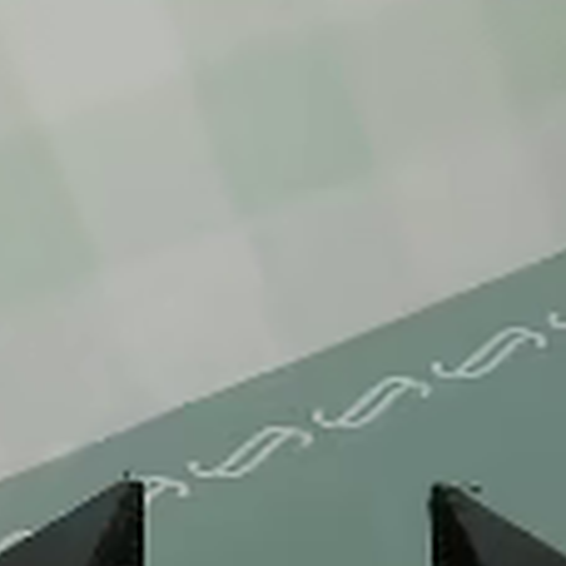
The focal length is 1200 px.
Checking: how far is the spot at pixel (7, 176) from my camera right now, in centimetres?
29.4

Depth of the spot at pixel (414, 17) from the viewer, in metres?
0.310

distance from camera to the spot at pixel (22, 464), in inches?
11.7

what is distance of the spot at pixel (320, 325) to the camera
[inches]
12.2

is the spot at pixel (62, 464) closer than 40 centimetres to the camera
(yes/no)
Yes

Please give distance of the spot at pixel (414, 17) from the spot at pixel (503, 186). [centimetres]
5.0

